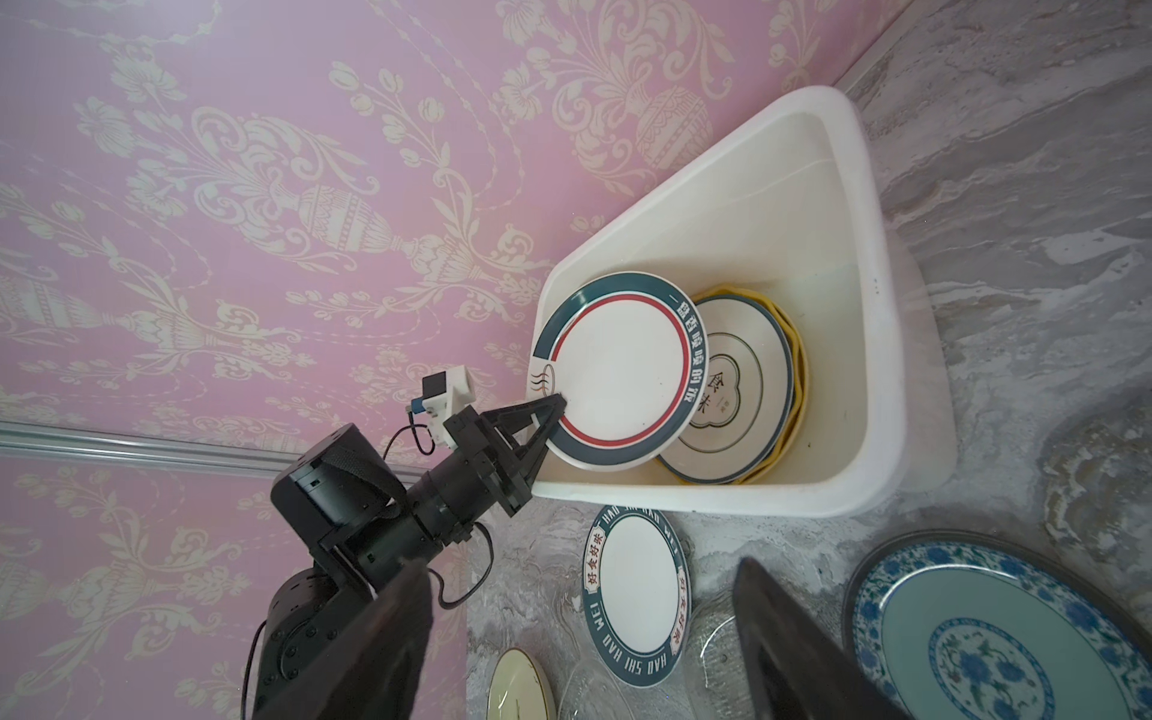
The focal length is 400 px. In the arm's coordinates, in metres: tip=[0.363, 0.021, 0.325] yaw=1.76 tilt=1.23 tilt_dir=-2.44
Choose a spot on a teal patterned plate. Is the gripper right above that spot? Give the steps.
Teal patterned plate: pixel (981, 636)
Where the gripper would land: (977, 590)
Error right in the picture ≈ -0.007 m
Error up in the picture ≈ -0.023 m
Picture right, in the arm's axes = (cos(yaw), sin(yaw)) = (cos(1.76), sin(1.76)) = (-0.188, 0.982)
Picture up, in the arm's axes = (-sin(yaw), cos(yaw)) = (-0.982, -0.188)
Move = error right · picture right + error up · picture up = -0.007 · (-0.188, 0.982) + (-0.023) · (-0.982, -0.188) = (0.024, -0.003) m
Target = tip + move = (0.363, 0.021) + (0.024, -0.003) = (0.387, 0.018) m
Distance to move = √(0.024² + (-0.003)²) = 0.024 m
Lined up (within 0.02 m)? 0.024 ≥ 0.02, so no
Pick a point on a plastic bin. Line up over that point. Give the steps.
Plastic bin: pixel (765, 218)
Where the gripper would land: (977, 590)
Error right in the picture ≈ -0.016 m
Error up in the picture ≈ 0.243 m
Picture right, in the arm's axes = (cos(yaw), sin(yaw)) = (cos(1.76), sin(1.76)) = (-0.188, 0.982)
Picture up, in the arm's axes = (-sin(yaw), cos(yaw)) = (-0.982, -0.188)
Move = error right · picture right + error up · picture up = -0.016 · (-0.188, 0.982) + 0.243 · (-0.982, -0.188) = (-0.236, -0.061) m
Target = tip + move = (0.363, 0.021) + (-0.236, -0.061) = (0.127, -0.040) m
Distance to move = √((-0.236)² + (-0.061)²) = 0.244 m
Already lined up (within 0.02 m)? 0.244 ≥ 0.02, so no
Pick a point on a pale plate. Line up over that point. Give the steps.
Pale plate: pixel (621, 343)
Where the gripper would land: (977, 590)
Error right in the picture ≈ -0.162 m
Error up in the picture ≈ 0.195 m
Picture right, in the arm's axes = (cos(yaw), sin(yaw)) = (cos(1.76), sin(1.76)) = (-0.188, 0.982)
Picture up, in the arm's axes = (-sin(yaw), cos(yaw)) = (-0.982, -0.188)
Move = error right · picture right + error up · picture up = -0.162 · (-0.188, 0.982) + 0.195 · (-0.982, -0.188) = (-0.161, -0.196) m
Target = tip + move = (0.363, 0.021) + (-0.161, -0.196) = (0.202, -0.175) m
Distance to move = √((-0.161)² + (-0.196)²) = 0.254 m
Already lined up (within 0.02 m)? 0.254 ≥ 0.02, so no
